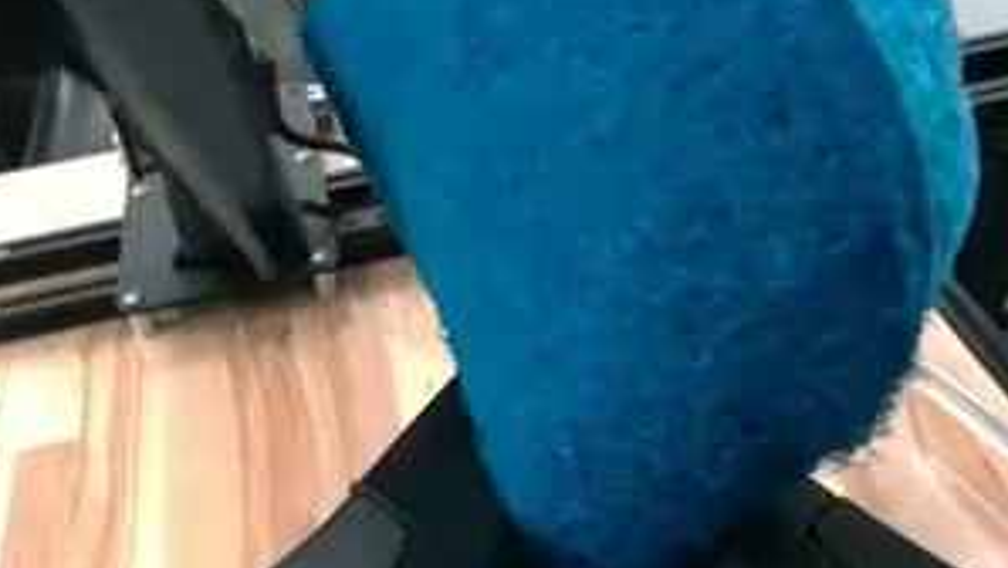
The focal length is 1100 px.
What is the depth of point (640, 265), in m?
0.071
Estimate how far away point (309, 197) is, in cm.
67.0
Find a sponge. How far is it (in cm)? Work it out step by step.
Position in the image: (613, 562)
Edges: (447, 344), (972, 210)
Size in pixels = √((972 - 447)² + (344 - 210)²) = 542 px
Actual size ≈ 3.6 cm
Distance from the camera = focal length × actual size / size in pixels = 1100 × 3.6 / 542 = 7.3 cm
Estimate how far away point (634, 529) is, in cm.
7.5
